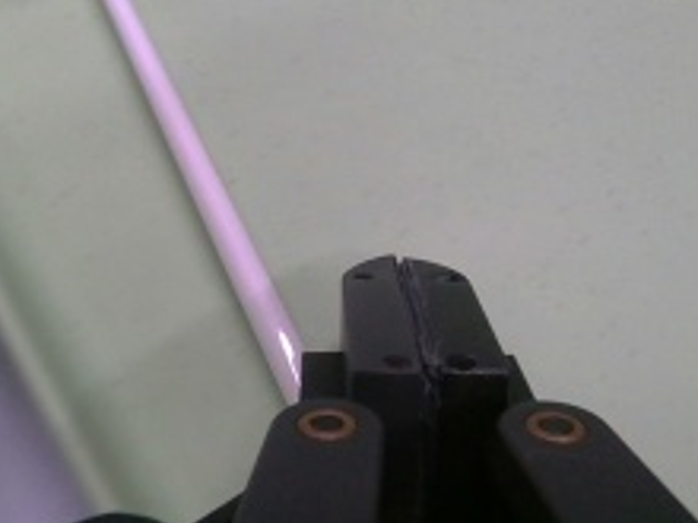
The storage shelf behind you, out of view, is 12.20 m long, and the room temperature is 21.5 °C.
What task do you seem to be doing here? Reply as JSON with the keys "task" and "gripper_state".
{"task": "possibly reaching for or handling a slim pinkish rod on a pale surface", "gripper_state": "closed"}
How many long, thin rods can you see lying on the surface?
Just one.
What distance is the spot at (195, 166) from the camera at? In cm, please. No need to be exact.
Somewhere near 12 cm.
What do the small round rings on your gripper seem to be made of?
They seem to be made of a copper-coloured metal.
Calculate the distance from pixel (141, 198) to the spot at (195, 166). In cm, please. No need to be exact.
I get 1 cm.
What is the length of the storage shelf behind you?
12.20 m
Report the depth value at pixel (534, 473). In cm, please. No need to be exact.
It's 6 cm away.
